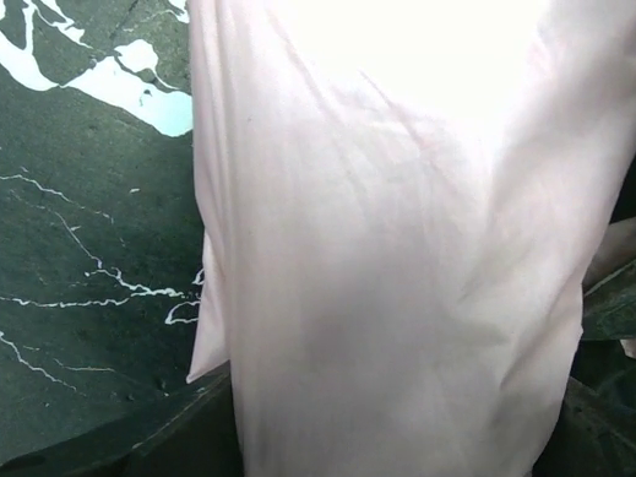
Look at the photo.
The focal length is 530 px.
What's the sideways correction so the jaws line up with the fabric seen at x=418, y=128, in millimeters? Tell me briefly.
=> For the fabric seen at x=418, y=128: 6 mm to the right.
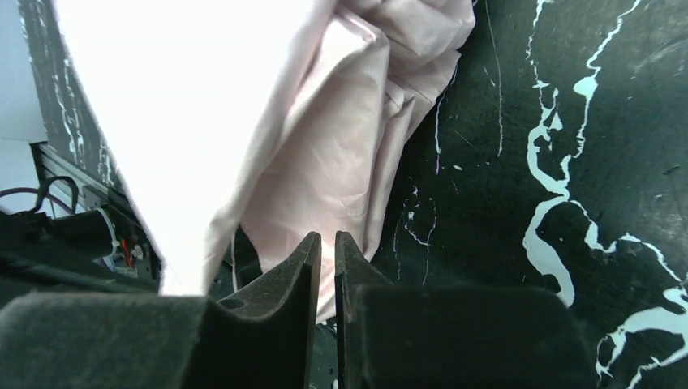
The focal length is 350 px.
What's the sideways correction so the jaws line up with the fabric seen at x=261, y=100, in millimeters? Tell me briefly.
=> For the fabric: 18 mm to the left.
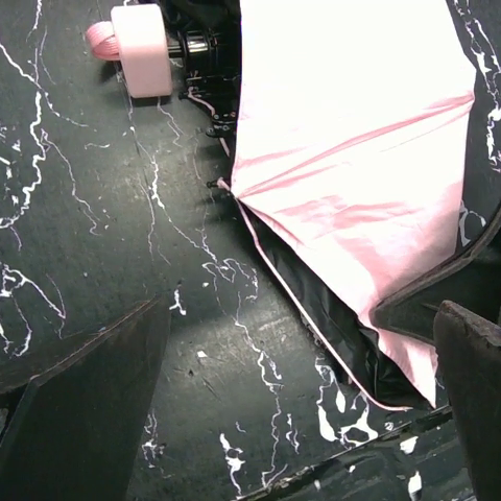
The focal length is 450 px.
What's the sideways correction so the jaws line up with the pink fabric seen at x=360, y=73, in millimeters? Reply in plain English.
=> For the pink fabric seen at x=360, y=73: 29 mm to the right.
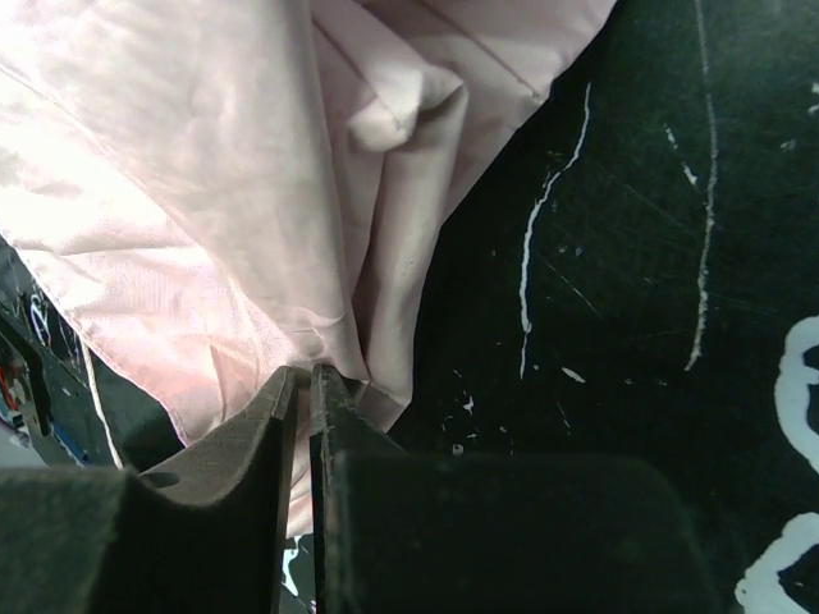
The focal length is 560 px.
What's the sideways correction so the jaws line up with the fabric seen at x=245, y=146, in millimeters? Tell me briefly.
=> For the fabric: 8 mm to the left.
